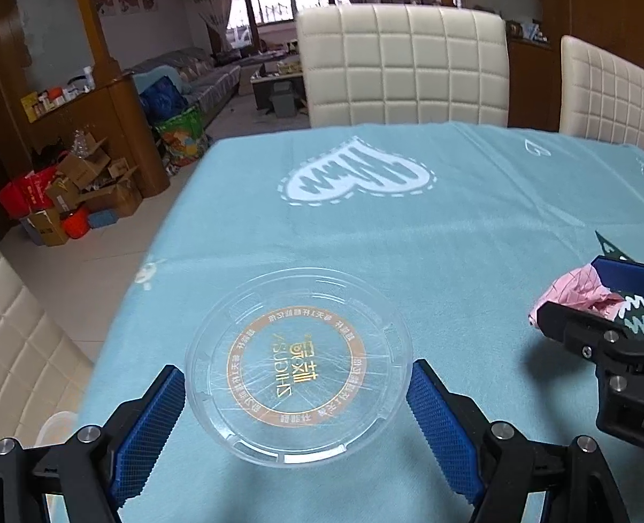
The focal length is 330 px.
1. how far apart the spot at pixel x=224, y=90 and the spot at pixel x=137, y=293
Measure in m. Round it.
about 3.9 m
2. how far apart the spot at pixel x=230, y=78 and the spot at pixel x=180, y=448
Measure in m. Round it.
about 4.3 m
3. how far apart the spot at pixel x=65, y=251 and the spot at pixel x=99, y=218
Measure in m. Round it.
about 0.3 m
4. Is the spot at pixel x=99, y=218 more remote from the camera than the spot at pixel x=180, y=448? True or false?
true
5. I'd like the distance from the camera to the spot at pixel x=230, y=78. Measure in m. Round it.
about 3.6 m
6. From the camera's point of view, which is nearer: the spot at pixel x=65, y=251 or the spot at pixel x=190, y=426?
the spot at pixel x=190, y=426
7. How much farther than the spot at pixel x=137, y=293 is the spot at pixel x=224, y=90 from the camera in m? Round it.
about 3.1 m
